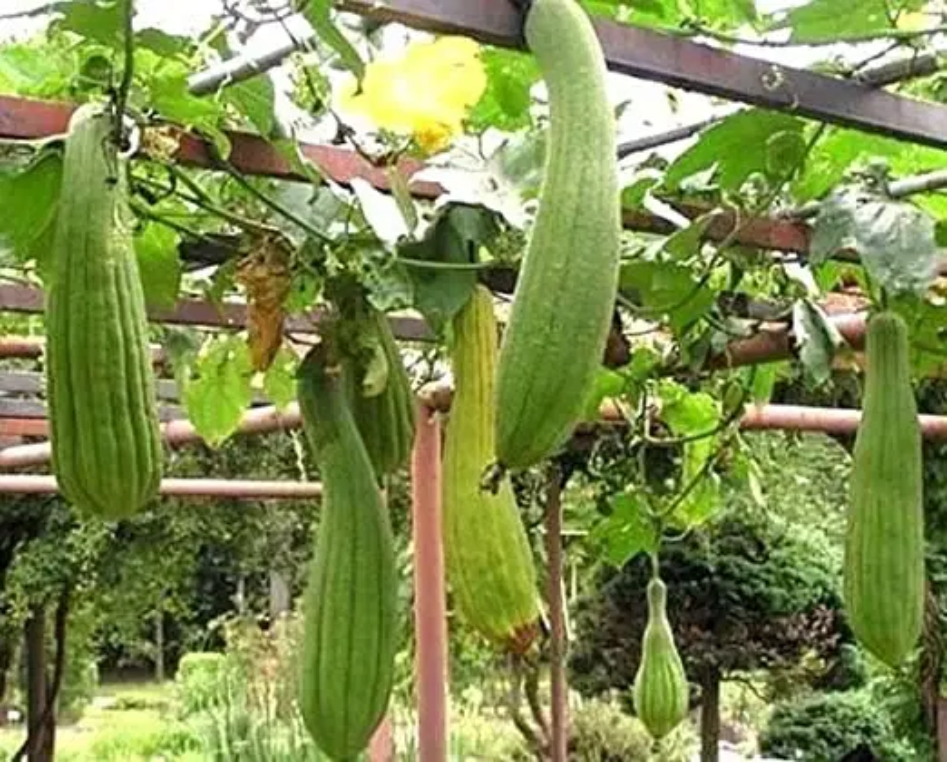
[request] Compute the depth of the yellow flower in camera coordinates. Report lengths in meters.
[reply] about 2.05 meters
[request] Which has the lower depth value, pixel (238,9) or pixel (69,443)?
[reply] pixel (69,443)
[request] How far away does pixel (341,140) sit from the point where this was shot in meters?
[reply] about 2.40 meters
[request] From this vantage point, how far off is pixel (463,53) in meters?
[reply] about 2.04 meters
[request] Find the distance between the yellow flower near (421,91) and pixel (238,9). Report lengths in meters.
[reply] about 0.23 meters
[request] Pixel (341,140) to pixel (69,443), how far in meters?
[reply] about 0.60 meters
